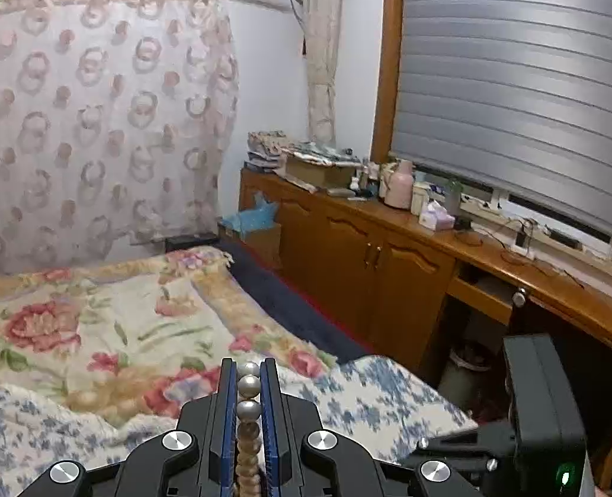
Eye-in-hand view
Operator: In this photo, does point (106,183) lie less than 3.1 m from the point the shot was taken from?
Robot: yes
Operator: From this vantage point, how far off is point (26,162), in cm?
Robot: 144.2 cm
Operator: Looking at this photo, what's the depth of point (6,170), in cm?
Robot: 137.5 cm
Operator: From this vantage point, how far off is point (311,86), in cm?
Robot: 213.7 cm
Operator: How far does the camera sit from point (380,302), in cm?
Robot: 163.8 cm
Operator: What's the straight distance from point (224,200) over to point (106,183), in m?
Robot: 0.789 m
